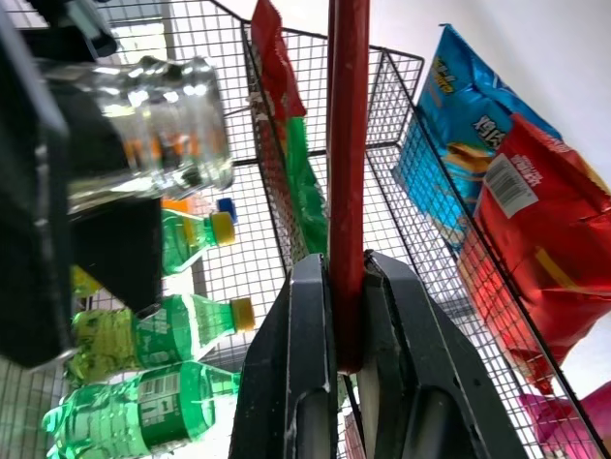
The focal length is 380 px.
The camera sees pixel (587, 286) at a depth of 24 cm.
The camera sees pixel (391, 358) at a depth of 6 cm.
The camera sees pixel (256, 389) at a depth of 6 cm.
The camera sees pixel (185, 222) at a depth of 34 cm.
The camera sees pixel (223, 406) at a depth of 30 cm.
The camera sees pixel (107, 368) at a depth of 30 cm.
